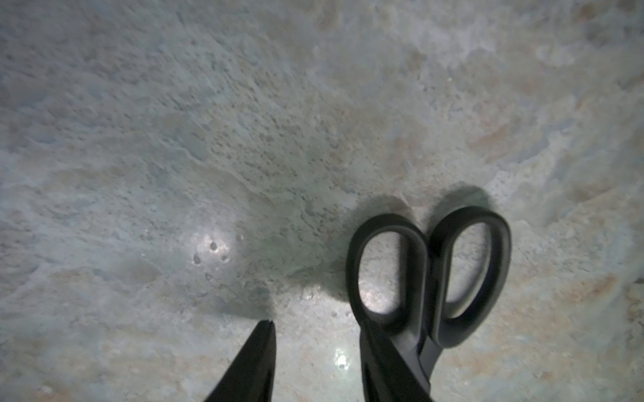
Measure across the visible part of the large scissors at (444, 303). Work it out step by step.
Real span ~ 7.0 cm
Edge pixels: (353, 312), (497, 299)
Span in pixels = sqrt((497 - 353)**2 + (312 - 299)**2) = 145 px
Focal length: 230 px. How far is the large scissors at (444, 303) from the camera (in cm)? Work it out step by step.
Distance = focal length * real span / span in pixels = 230 * 7.0 / 145 = 11.1 cm
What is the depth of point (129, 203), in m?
0.09
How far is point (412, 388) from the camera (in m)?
0.06
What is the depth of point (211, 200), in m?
0.09
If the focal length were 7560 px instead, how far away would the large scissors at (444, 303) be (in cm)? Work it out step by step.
Distance = focal length * real span / span in pixels = 7560 * 7.0 / 145 = 365.0 cm
